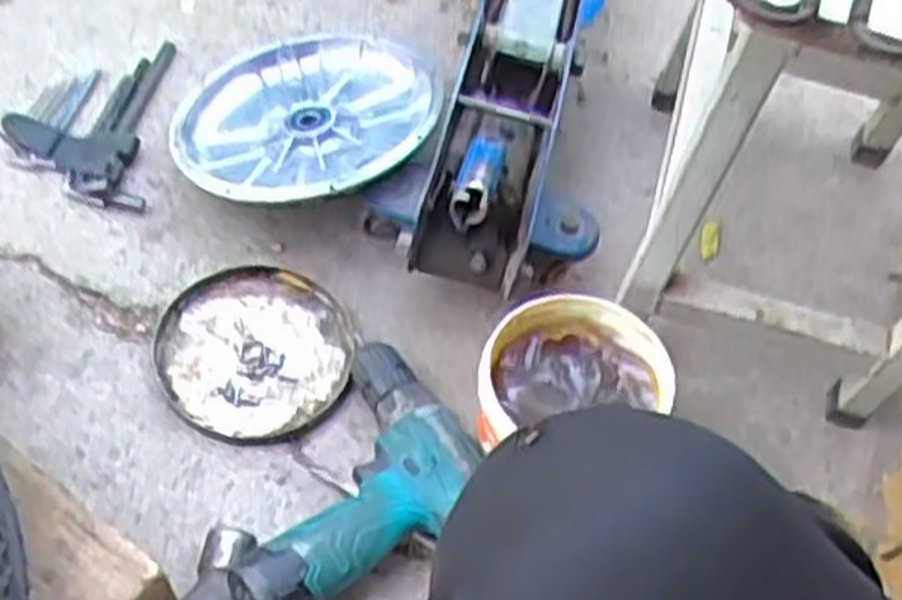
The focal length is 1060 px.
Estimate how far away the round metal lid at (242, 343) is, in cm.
78.8
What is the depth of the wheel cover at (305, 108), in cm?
83.5
